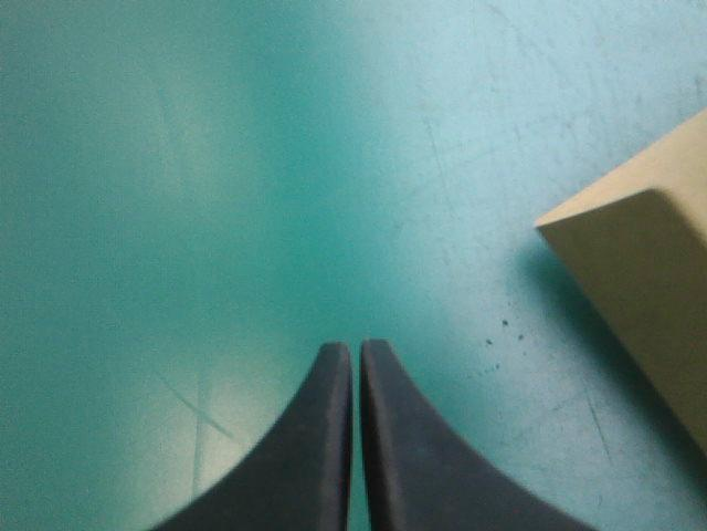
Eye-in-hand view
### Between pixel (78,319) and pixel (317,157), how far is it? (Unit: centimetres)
17.7

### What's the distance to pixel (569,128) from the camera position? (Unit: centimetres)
30.9

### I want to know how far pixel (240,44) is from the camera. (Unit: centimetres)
35.5

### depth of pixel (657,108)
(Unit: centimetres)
30.2

